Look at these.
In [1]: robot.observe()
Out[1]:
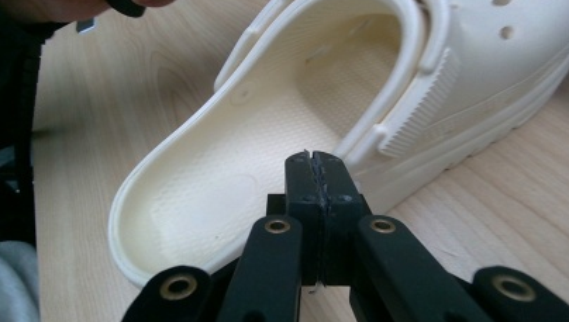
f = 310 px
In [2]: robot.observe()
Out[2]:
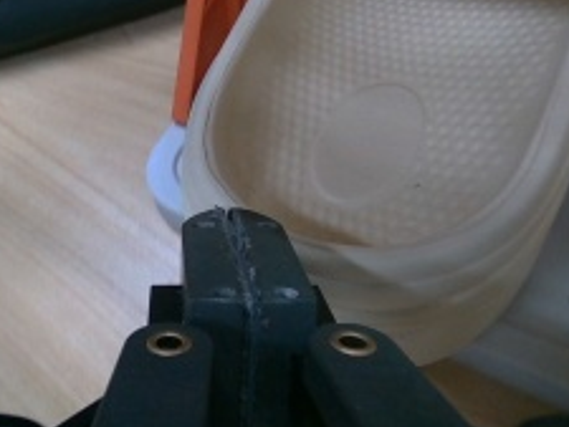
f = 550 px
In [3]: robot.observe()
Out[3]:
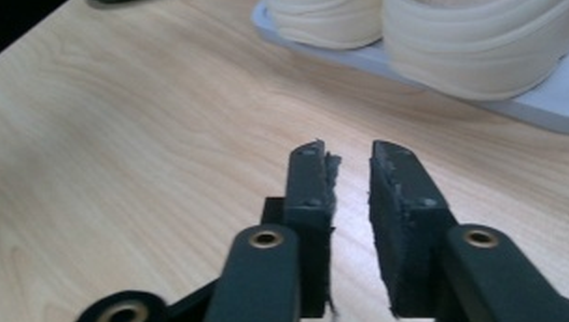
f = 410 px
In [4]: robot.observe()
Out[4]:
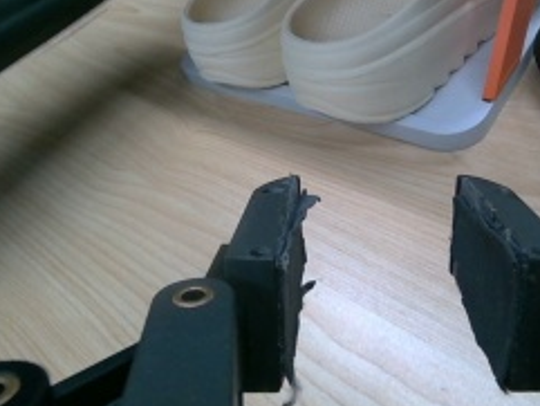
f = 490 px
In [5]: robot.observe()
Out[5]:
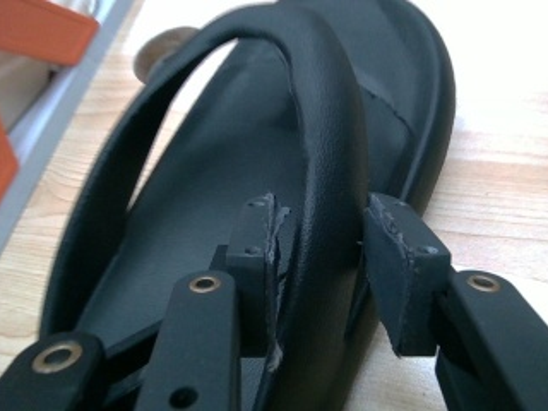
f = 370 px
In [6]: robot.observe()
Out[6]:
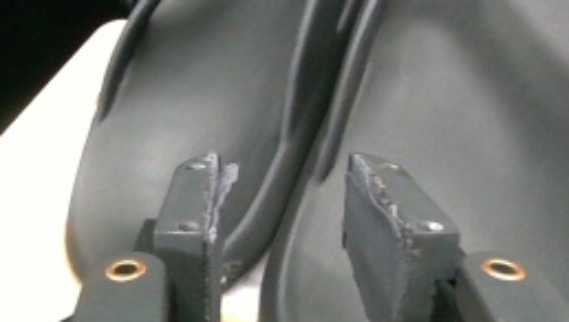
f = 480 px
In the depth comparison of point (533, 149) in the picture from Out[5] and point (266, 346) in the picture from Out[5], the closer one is point (266, 346) in the picture from Out[5].
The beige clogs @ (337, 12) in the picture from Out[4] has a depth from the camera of 28 cm.
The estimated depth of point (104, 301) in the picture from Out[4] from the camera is 27 cm.
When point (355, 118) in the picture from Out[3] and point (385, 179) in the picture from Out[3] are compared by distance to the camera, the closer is point (385, 179) in the picture from Out[3].
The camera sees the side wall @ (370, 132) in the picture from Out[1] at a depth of 10 cm.
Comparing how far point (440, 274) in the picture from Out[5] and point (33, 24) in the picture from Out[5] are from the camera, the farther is point (33, 24) in the picture from Out[5].
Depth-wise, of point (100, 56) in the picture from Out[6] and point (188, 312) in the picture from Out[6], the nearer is point (188, 312) in the picture from Out[6].
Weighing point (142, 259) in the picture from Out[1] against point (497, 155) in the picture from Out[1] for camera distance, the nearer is point (142, 259) in the picture from Out[1].
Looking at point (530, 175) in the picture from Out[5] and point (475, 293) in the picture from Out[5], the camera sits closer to point (475, 293) in the picture from Out[5].
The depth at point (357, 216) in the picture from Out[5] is 9 cm.
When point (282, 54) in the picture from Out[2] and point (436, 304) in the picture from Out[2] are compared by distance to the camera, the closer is point (436, 304) in the picture from Out[2].
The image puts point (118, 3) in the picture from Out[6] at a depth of 144 cm.
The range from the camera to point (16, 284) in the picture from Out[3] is 25 cm.
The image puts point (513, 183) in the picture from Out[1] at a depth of 15 cm.
